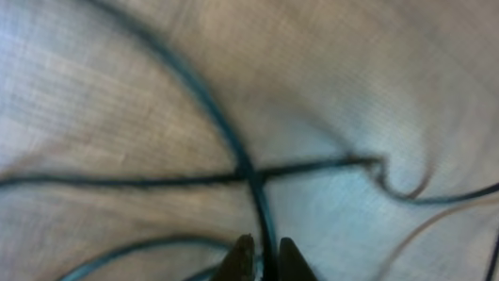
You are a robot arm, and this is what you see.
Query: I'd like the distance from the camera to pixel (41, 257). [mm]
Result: 108 mm
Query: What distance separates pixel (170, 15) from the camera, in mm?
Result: 97 mm
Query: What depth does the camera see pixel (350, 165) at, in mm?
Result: 135 mm
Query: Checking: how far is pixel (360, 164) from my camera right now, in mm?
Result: 136 mm
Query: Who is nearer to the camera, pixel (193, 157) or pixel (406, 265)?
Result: pixel (193, 157)
